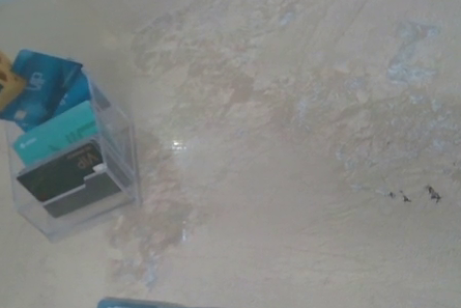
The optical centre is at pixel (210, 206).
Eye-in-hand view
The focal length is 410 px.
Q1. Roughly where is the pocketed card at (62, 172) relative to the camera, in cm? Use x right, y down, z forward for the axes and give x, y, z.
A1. -13.0, -3.0, 35.6

